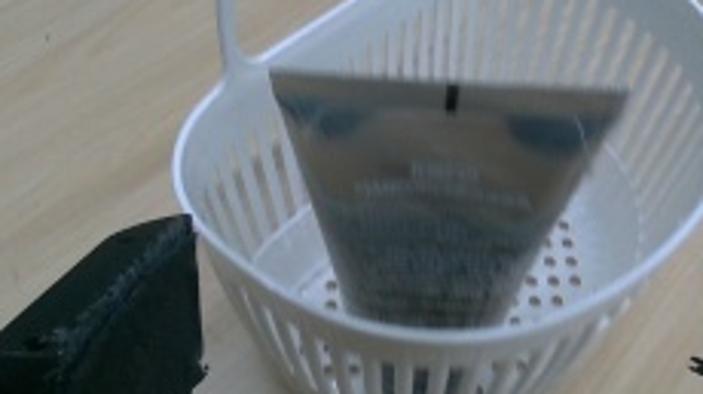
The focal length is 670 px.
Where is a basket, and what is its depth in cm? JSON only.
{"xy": [524, 1], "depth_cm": 24.0}
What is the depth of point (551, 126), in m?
0.122
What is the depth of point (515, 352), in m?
0.146
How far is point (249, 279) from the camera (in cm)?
14.5
